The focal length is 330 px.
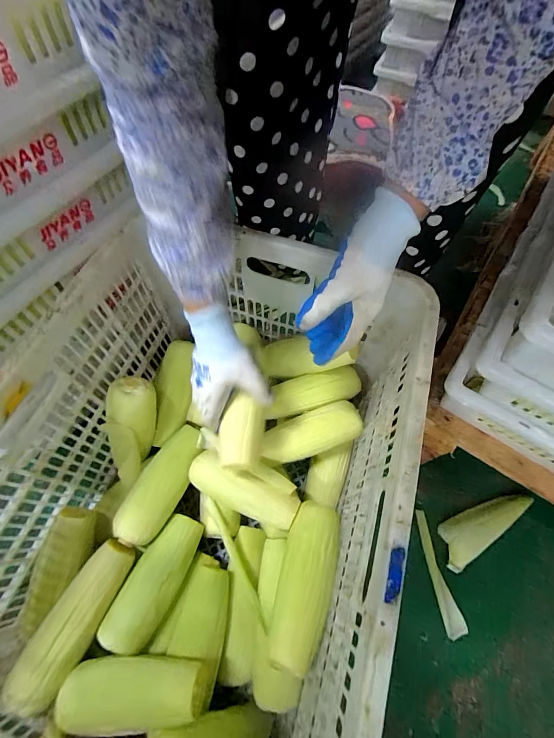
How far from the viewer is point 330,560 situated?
41.6 cm

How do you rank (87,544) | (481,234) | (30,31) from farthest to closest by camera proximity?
1. (481,234)
2. (87,544)
3. (30,31)

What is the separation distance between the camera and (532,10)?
0.226m

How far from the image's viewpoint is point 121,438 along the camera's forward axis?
19.36 inches

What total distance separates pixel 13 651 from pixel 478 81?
2.637 feet

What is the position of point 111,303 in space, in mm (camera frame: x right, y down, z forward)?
(-227, -90, 456)

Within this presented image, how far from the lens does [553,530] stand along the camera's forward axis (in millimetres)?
589

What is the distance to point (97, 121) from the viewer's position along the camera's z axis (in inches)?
15.48

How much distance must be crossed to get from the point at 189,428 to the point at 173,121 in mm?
403

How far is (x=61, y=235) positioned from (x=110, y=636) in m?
0.498

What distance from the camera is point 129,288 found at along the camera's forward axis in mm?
483

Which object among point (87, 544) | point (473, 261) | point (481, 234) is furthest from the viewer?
point (481, 234)

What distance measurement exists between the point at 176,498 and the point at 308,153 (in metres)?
0.577

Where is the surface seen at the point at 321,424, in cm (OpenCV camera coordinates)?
(7.0, 8.7, 51.9)

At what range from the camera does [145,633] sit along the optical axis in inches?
16.40

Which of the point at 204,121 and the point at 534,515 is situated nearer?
the point at 204,121

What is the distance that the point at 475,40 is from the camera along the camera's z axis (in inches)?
9.76

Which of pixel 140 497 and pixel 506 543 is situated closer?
pixel 140 497

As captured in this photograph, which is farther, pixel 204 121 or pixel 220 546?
pixel 220 546

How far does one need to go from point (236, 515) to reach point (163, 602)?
0.460 ft

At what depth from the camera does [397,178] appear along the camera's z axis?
0.972 feet

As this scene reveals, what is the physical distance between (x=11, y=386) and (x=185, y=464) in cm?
24.4

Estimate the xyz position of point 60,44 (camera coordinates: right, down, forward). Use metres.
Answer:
(-0.214, -0.321, 0.329)
